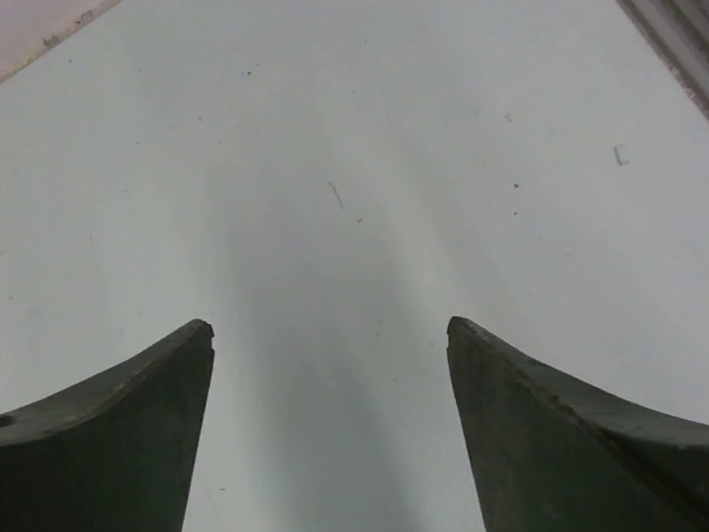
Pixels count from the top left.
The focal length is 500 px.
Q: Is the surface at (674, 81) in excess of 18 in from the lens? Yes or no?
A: no
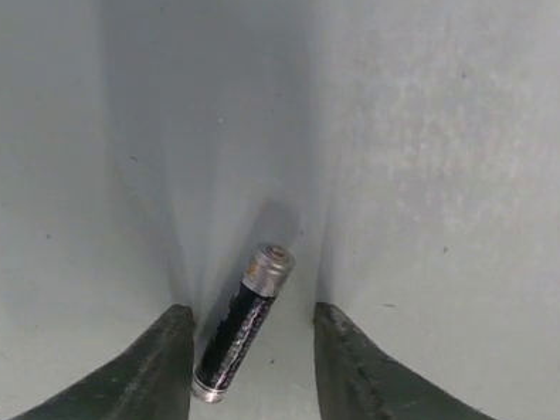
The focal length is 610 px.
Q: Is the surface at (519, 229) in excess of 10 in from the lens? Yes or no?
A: no
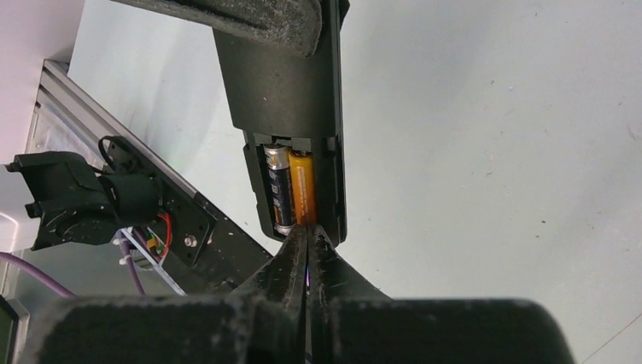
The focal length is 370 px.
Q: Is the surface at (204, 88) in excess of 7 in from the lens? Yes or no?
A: yes
